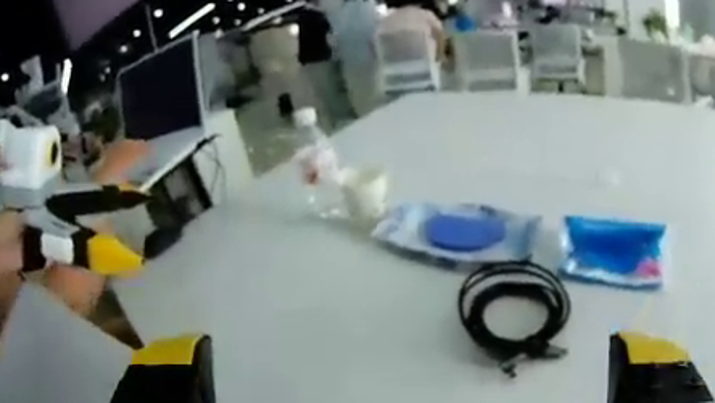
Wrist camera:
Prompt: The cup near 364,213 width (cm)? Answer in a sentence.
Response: The cup near 364,213 has a width of 5.8 cm.

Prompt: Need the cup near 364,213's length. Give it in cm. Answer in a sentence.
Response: In the real world, the longest dimension of the cup near 364,213 is about 8.5 cm.

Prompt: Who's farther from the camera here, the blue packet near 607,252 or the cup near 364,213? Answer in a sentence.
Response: Seen from the camera, of the blue packet near 607,252 and the cup near 364,213 the further one is the cup.

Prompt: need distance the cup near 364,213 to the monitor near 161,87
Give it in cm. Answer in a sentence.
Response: Between the cup near 364,213 and the monitor near 161,87, the distance is 64.1 cm.

